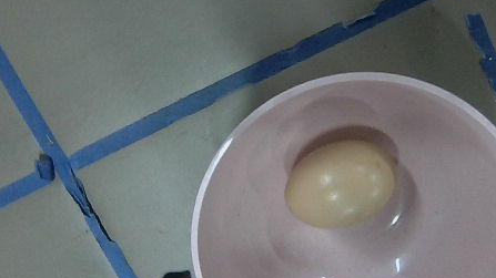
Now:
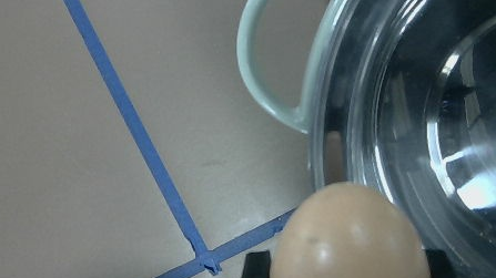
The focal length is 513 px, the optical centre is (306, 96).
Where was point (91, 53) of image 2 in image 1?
out of view
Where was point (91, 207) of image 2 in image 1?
out of view
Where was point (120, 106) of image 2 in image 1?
out of view
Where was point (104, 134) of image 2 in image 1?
out of view
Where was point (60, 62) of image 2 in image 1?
out of view
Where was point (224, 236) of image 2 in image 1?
out of view
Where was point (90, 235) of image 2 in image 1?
out of view
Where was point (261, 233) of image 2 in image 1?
out of view
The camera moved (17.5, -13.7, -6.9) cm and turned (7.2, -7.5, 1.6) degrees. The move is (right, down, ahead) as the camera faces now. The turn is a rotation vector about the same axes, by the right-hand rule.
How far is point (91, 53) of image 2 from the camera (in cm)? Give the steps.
In image 1: out of view, so can't triangulate
Depth ≈ 33.6 cm
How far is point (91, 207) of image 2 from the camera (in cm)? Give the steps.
In image 1: out of view, so can't triangulate
Depth ≈ 34.1 cm
